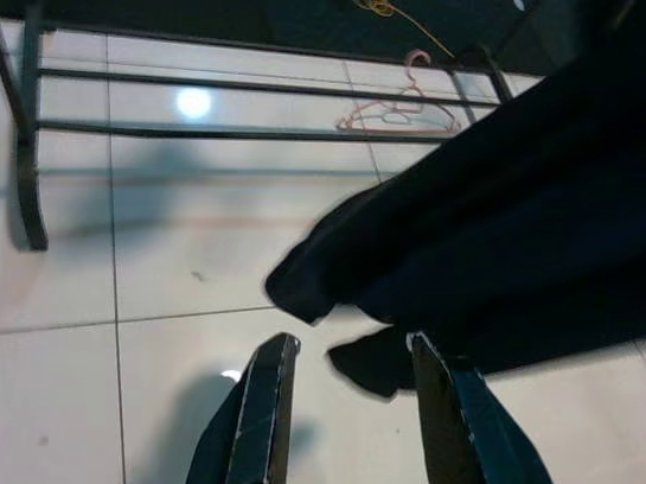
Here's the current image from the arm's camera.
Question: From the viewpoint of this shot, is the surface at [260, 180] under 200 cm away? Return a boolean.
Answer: true

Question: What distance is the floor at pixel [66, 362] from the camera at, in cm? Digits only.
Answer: 66

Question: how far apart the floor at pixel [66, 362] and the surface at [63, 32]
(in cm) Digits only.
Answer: 62

